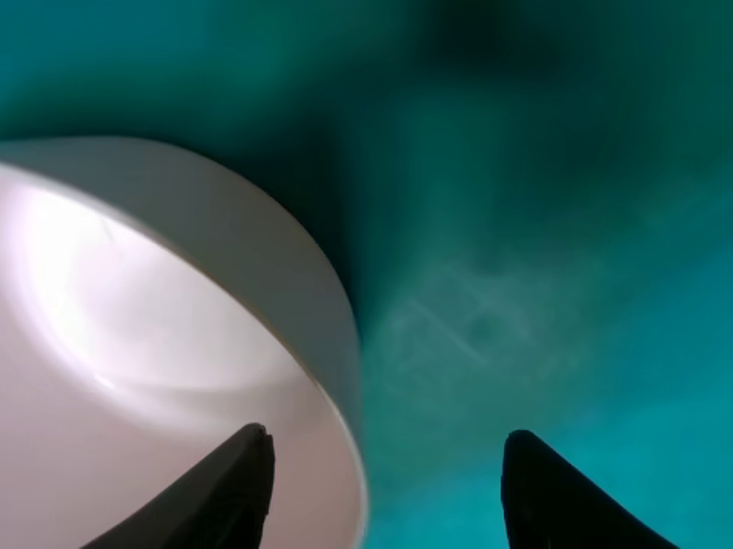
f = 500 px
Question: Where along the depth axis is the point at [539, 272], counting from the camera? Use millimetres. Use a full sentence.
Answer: The range from the camera to the point at [539, 272] is 116 millimetres.

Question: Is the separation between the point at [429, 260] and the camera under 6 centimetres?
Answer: no

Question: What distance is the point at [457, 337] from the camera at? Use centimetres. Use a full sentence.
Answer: The distance from the camera to the point at [457, 337] is 13.0 centimetres.

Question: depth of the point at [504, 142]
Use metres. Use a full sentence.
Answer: The distance between the lens and the point at [504, 142] is 0.103 metres.

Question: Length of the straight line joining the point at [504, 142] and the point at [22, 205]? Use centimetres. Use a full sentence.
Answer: As the crow flies, the point at [504, 142] to the point at [22, 205] is 11.5 centimetres.

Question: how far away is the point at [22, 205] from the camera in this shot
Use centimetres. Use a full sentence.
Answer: The point at [22, 205] has a depth from the camera of 12.4 centimetres.

